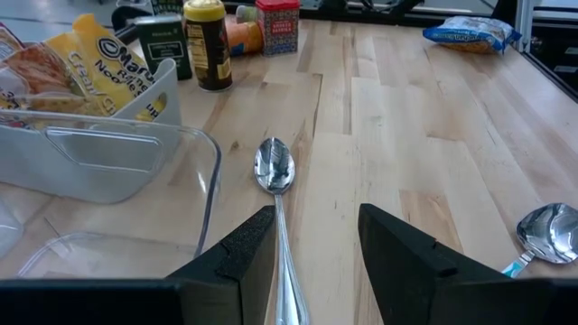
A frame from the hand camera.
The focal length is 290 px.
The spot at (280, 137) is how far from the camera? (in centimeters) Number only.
33.3

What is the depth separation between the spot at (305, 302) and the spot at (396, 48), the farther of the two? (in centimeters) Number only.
34.7

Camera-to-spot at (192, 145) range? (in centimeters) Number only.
31.8

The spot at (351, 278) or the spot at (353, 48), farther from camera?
spot at (353, 48)

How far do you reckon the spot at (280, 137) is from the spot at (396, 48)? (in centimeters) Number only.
35.2

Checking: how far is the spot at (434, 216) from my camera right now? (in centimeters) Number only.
25.5

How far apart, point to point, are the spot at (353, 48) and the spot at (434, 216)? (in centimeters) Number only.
38.3

